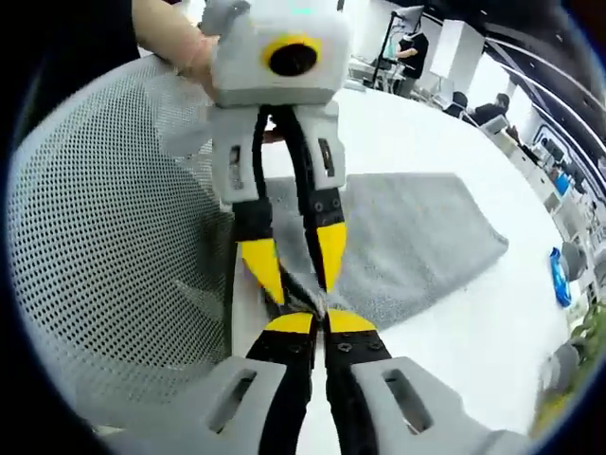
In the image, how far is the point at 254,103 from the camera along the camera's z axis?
101 mm

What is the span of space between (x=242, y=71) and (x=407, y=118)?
617mm

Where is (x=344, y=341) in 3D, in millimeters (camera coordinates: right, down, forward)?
(13, 51, 73)

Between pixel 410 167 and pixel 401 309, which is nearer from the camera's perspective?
pixel 401 309

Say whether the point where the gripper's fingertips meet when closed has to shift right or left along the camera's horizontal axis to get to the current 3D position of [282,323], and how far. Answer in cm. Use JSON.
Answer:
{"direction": "left", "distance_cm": 2.7}

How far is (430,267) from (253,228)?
0.188 m

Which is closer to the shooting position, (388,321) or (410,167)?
(388,321)

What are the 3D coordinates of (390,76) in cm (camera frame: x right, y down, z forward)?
(85.6, -162.5, 169.9)

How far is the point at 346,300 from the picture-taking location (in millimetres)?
163

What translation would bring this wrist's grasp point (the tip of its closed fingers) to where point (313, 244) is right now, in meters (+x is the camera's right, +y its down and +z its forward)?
(-0.012, -0.040, 0.007)

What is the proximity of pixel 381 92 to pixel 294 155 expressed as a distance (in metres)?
0.837

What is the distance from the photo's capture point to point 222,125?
103 mm

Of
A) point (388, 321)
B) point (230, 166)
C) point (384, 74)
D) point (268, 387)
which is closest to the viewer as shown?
point (268, 387)

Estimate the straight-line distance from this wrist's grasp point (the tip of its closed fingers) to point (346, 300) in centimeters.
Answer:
4.1

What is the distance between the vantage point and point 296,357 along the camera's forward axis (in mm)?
62

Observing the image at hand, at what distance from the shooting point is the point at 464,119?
1.656 meters

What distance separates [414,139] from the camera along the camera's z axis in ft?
1.354

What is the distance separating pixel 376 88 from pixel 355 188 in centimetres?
230.3

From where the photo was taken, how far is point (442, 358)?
130 millimetres

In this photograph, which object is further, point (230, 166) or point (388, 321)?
point (388, 321)

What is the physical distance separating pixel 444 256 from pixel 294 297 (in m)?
0.187

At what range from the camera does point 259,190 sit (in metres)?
0.117

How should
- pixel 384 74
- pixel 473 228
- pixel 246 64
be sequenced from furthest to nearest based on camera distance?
1. pixel 384 74
2. pixel 473 228
3. pixel 246 64

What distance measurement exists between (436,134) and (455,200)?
332mm

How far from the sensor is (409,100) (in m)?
0.734

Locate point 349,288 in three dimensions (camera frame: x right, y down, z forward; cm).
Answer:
(3.2, 6.1, 17.1)

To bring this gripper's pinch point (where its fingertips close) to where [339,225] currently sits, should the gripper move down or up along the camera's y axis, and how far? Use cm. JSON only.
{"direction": "up", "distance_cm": 5.3}
